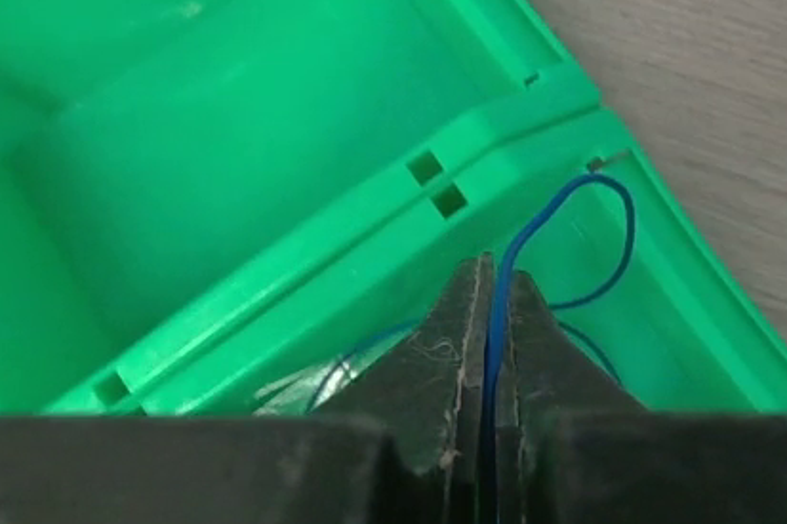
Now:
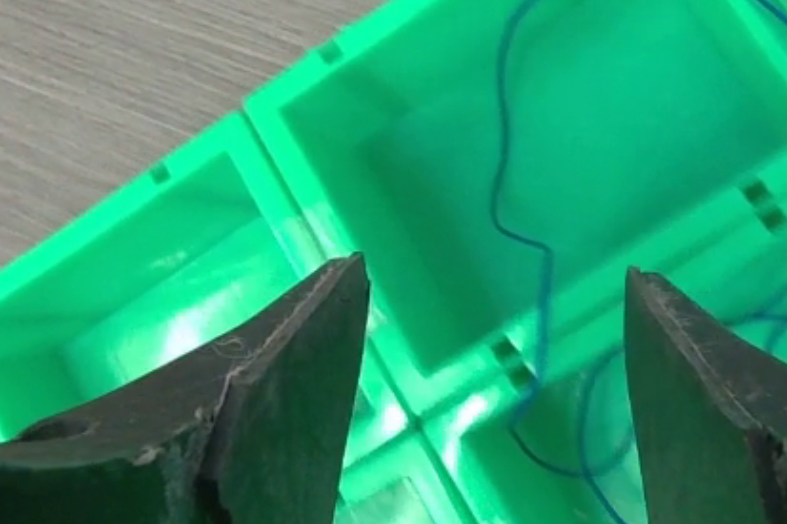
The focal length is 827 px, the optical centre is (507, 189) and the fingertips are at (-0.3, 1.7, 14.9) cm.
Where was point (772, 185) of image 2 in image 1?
[444, 157]
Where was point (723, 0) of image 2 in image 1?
out of view
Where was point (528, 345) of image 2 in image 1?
[143, 379]
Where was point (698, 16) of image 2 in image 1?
out of view
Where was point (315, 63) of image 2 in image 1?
out of view
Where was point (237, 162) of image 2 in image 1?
out of view
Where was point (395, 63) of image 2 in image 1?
out of view
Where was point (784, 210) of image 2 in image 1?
[459, 187]
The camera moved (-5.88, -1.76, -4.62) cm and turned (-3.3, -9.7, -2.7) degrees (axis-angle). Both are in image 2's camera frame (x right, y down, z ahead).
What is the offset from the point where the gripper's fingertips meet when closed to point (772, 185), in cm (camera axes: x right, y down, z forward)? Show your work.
Same point in image 1: (444, 157)
Lens distortion: small
Without the rotation = (444, 157) rotated by (3.3, 9.7, 2.7) degrees = (587, 109)
Shift in x = 587 - 772 = -185 px
Pixels from centre = 587 - 507 = 80 px
Depth = (focal length × move right - pixels from centre × move ahead) / shift = (827 × (-5.88) - 80 × (-4.62)) / (-185) = (-4862.76 - (-369.6)) / (-185) = -4493.16 / (-185) = 24.3 cm
Right of the camera = (x - centre x) × depth / focal length = (772 - 507) × 24.3 / 827 = 7.8 cm
Down from the camera = (y - centre y) × depth / focal length = (185 - 189) × 24.3 / 827 = -0.1 cm
Offset = (right, down, depth) - fingertips = (7.8, -0.1, 24.3) - (-0.3, 1.7, 14.9) = (8.1, -1.8, 9.4) cm
Between the fingers? no
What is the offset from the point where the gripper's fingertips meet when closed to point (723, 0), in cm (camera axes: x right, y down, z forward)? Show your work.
Same point in image 1: out of view, so can't triangulate
Depth ≈ 28.9 cm
Right of the camera = (x - centre x) × depth / focal length = (723 - 507) × 28.9 / 827 = 7.5 cm
Down from the camera = (y - centre y) × depth / focal length = (0 - 189) × 28.9 / 827 = -6.6 cm
Offset = (right, down, depth) - fingertips = (7.5, -6.6, 28.9) - (-0.3, 1.7, 14.9) = (7.8, -8.3, 14.0) cm
Between the fingers? no
